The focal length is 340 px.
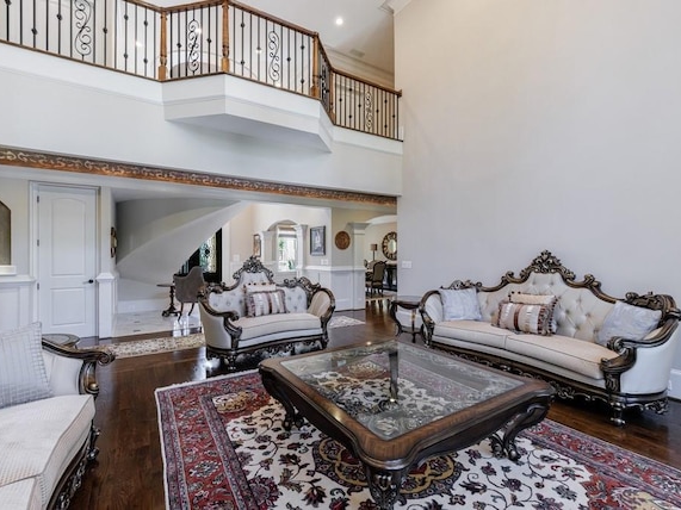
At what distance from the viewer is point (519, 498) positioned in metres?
1.79

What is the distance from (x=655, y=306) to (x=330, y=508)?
3115 mm

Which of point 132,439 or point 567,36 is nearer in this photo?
point 132,439

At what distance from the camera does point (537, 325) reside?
354 centimetres

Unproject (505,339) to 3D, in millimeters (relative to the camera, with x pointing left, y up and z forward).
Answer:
(-1649, -846, 3483)

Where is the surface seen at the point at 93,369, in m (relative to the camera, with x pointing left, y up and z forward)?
(1.53, -0.71, 2.04)

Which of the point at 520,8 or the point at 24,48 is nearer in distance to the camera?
the point at 24,48

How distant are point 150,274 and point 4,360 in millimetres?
6354

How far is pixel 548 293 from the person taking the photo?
3.87 m

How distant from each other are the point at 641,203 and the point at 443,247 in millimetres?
2332

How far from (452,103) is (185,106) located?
12.1 ft

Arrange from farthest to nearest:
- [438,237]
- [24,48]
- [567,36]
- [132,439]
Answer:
[438,237], [567,36], [24,48], [132,439]

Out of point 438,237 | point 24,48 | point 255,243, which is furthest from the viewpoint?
point 255,243

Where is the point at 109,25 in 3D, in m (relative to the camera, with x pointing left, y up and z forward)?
(4.04, 4.00, 5.74)

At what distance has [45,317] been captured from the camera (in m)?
4.67

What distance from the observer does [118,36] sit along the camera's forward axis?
5.98 meters

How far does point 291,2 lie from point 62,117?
440 centimetres

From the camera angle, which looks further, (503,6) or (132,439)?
(503,6)

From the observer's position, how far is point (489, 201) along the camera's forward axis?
4.65 m

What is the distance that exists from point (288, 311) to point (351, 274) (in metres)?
3.69

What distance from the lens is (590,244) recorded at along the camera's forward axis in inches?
146

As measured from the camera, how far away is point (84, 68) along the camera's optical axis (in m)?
3.41

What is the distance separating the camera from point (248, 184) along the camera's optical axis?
468 cm
